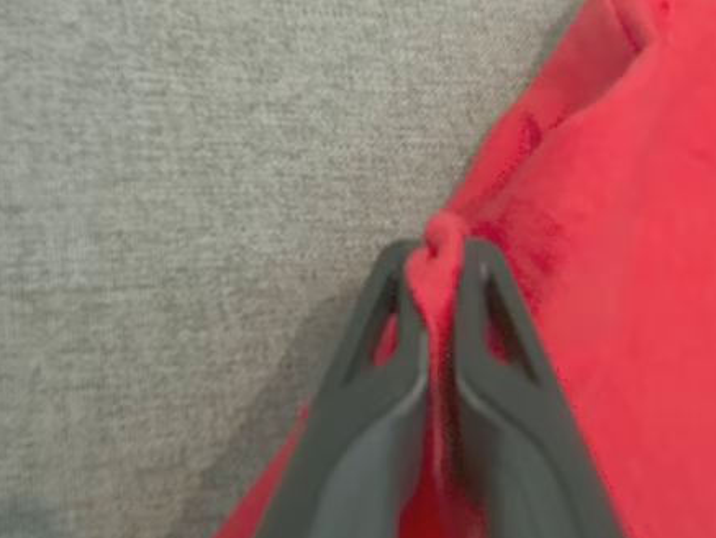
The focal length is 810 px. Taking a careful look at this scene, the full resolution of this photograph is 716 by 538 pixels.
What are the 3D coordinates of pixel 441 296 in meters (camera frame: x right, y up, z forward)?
(0.010, -0.003, 0.096)

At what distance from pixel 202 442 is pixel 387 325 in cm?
3.2

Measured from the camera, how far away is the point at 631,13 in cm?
14.3

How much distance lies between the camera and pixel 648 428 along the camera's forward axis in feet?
0.443

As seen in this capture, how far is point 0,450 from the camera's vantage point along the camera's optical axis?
0.329ft

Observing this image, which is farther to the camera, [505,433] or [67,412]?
[67,412]

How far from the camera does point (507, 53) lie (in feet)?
0.466

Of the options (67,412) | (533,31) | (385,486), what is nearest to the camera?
(385,486)

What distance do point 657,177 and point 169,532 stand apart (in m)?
0.102

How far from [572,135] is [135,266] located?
73 millimetres

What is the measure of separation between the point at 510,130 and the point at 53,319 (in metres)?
0.078

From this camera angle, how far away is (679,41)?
14.9 cm

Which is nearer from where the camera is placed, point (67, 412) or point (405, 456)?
point (405, 456)

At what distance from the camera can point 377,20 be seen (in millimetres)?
133

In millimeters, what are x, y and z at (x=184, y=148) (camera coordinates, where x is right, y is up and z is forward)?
(-25, 18, 117)

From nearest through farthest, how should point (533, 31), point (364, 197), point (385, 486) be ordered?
point (385, 486)
point (364, 197)
point (533, 31)

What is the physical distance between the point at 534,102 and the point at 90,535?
97 millimetres

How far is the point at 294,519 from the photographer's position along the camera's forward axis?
67 millimetres

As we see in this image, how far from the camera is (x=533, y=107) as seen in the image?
14.0cm

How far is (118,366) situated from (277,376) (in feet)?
0.069

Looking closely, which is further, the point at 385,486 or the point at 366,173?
the point at 366,173

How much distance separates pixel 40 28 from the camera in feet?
0.372

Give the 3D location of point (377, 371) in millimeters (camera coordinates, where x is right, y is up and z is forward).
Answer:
(2, -10, 83)
